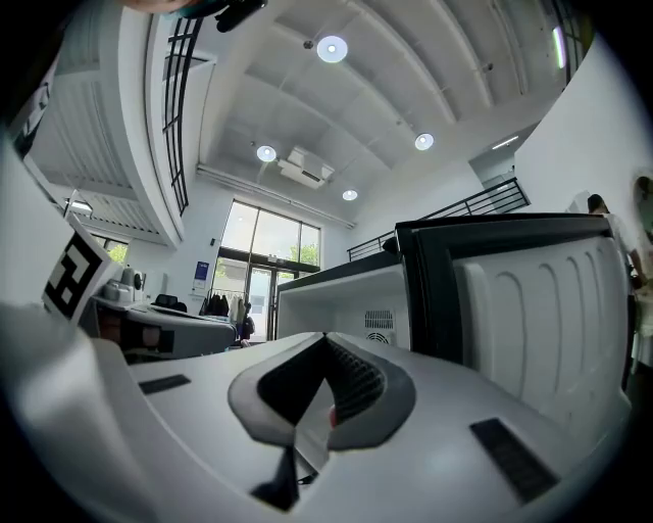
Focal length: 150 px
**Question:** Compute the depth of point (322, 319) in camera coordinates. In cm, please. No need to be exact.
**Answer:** 49 cm

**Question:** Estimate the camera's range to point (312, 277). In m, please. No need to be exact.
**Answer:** 0.31 m

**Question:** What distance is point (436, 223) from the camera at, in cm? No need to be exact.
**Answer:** 11 cm

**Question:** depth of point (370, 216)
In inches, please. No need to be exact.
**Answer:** 207 in

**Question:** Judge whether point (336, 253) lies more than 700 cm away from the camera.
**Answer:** no

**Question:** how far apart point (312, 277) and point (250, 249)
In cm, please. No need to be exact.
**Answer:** 433 cm

